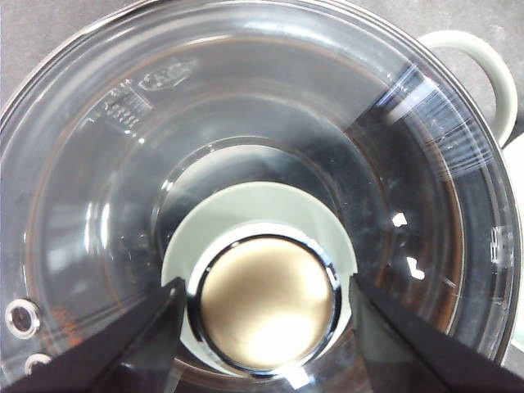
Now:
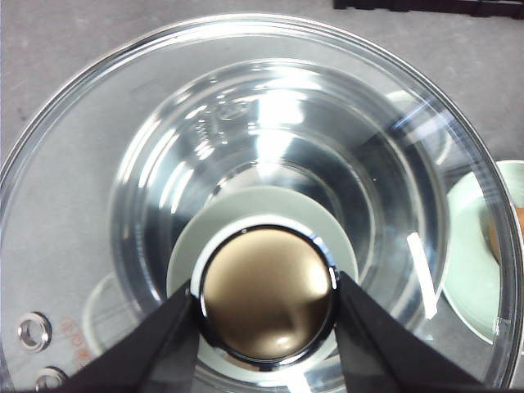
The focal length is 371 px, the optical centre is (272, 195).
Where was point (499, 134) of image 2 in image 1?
out of view
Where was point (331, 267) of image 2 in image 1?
moved
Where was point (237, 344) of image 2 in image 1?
moved
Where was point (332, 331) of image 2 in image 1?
on the gripper
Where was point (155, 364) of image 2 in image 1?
on the gripper
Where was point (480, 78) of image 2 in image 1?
out of view
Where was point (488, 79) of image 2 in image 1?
out of view
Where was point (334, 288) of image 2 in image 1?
on the gripper
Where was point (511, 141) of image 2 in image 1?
out of view
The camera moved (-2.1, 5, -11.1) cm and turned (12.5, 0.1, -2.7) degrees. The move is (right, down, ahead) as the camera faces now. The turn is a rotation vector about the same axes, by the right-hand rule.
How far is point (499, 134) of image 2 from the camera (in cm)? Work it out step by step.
Same point in image 1: out of view, so can't triangulate
Depth ≈ 44.2 cm
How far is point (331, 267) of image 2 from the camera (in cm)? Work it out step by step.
Same point in image 1: it moved, so can't triangulate
Depth ≈ 11.3 cm
